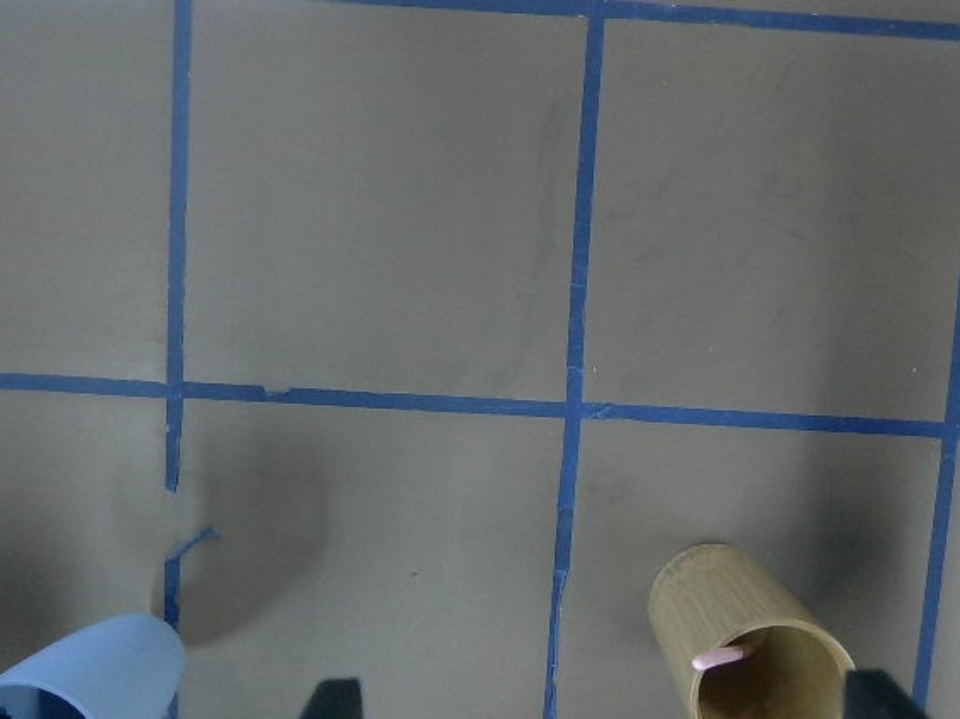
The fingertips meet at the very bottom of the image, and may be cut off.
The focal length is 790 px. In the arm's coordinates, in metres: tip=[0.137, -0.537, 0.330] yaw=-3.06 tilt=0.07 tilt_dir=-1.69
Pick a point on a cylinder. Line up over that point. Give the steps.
Cylinder: at (764, 711)
Going straight down, the gripper lands at: (553, 478)
Error right in the image ≈ 0.112 m
Error up in the image ≈ -0.126 m
Image right, in the arm's axes = (cos(yaw), sin(yaw)) = (cos(-3.06), sin(-3.06)) = (-0.997, -0.082)
Image up, in the arm's axes = (-sin(yaw), cos(yaw)) = (0.082, -0.997)
Move = error right × image right + error up × image up = 0.112 × (-0.997, -0.082) + (-0.126) × (0.082, -0.997) = (-0.122, 0.116) m
New position = tip + move = (0.137, -0.537) + (-0.122, 0.116) = (0.015, -0.421) m
Length of the move = √((-0.122)² + 0.116²) = 0.168 m
Lined up to begin with (within 0.02 m)? 0.168 ≥ 0.02, so no
